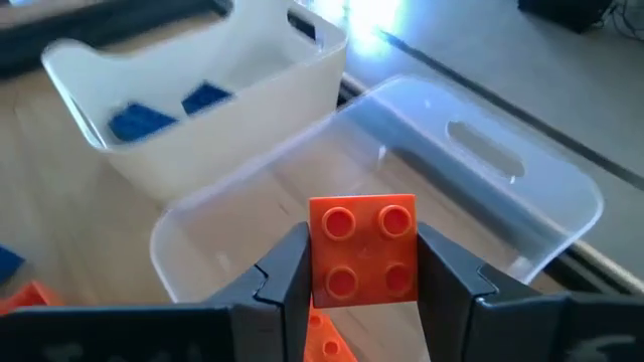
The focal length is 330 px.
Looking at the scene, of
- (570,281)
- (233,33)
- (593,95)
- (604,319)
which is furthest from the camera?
(593,95)

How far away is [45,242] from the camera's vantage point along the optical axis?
0.23m

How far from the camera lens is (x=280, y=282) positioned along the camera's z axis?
67 mm

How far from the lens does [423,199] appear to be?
0.854 ft

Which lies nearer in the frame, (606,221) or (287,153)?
(287,153)

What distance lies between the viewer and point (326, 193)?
0.26 meters

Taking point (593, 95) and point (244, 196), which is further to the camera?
point (593, 95)

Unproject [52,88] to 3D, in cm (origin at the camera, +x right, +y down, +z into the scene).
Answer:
(-28.9, -9.7, 33.7)

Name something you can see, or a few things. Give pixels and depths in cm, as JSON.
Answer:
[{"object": "small orange-red four-stud brick", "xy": [363, 250], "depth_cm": 9.2}, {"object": "orange brick", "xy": [327, 340], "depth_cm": 17.5}]

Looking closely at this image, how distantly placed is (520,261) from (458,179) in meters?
0.07

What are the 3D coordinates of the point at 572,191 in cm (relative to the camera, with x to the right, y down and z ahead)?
(15.4, 0.6, 20.5)

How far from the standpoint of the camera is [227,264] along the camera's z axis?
0.745 ft

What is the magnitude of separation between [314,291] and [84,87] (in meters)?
0.28

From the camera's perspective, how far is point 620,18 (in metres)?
2.08

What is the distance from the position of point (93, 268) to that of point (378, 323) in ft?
0.65

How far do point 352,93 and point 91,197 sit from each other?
23.9 centimetres

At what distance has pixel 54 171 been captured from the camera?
27.3 cm

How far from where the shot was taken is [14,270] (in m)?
0.22
